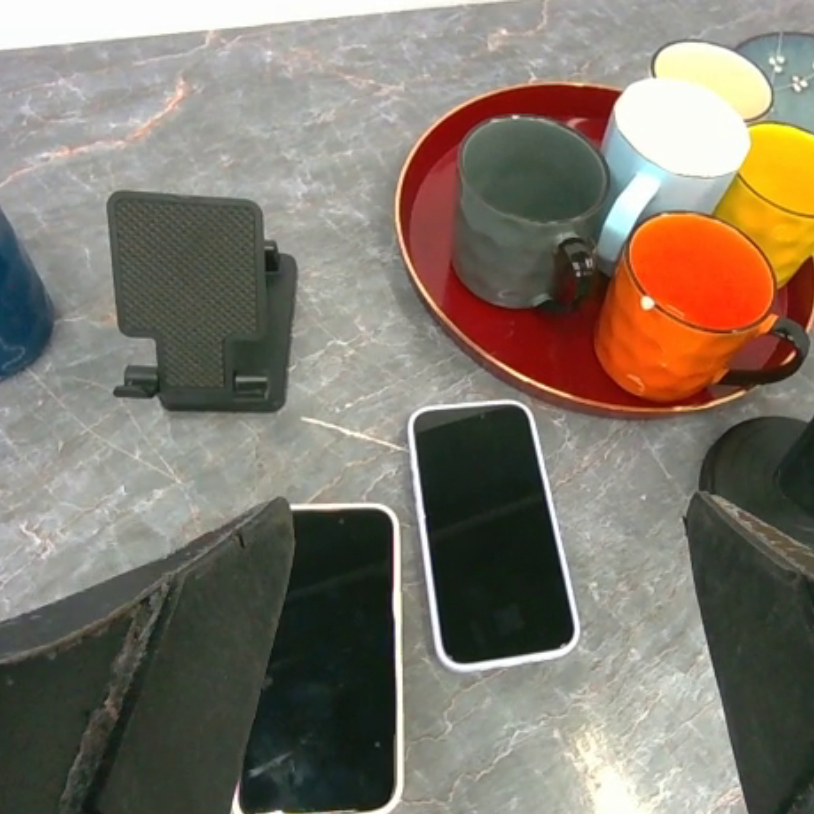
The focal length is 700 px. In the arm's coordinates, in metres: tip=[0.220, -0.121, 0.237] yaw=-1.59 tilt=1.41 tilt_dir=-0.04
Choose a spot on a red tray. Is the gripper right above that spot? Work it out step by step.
Red tray: pixel (541, 353)
Going straight down, the gripper lands at: (428, 695)
Error right in the picture ≈ 0.062 m
Error up in the picture ≈ 0.207 m
Picture right, in the arm's axes = (cos(yaw), sin(yaw)) = (cos(-1.59), sin(-1.59)) = (-0.019, -1.000)
Picture up, in the arm's axes = (-sin(yaw), cos(yaw)) = (1.000, -0.019)
Move = error right × picture right + error up × picture up = 0.062 × (-0.019, -1.000) + 0.207 × (1.000, -0.019) = (0.206, -0.066) m
Goal = tip + move = (0.220, -0.121) + (0.206, -0.066) = (0.426, -0.187) m
Distance to move = √(0.206² + (-0.066)²) = 0.216 m
Lined up (within 0.02 m)? 0.216 ≥ 0.02, so no
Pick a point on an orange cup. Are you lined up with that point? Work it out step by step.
Orange cup: pixel (690, 293)
Going straight down, the gripper lands at: (428, 695)
Error right in the picture ≈ 0.130 m
Error up in the picture ≈ 0.198 m
Picture right, in the arm's axes = (cos(yaw), sin(yaw)) = (cos(-1.59), sin(-1.59)) = (-0.019, -1.000)
Picture up, in the arm's axes = (-sin(yaw), cos(yaw)) = (1.000, -0.019)
Move = error right × picture right + error up × picture up = 0.130 × (-0.019, -1.000) + 0.198 × (1.000, -0.019) = (0.196, -0.134) m
Goal = tip + move = (0.220, -0.121) + (0.196, -0.134) = (0.416, -0.255) m
Distance to move = √(0.196² + (-0.134)²) = 0.237 m
Lined up (within 0.02 m)? 0.237 ≥ 0.02, so no
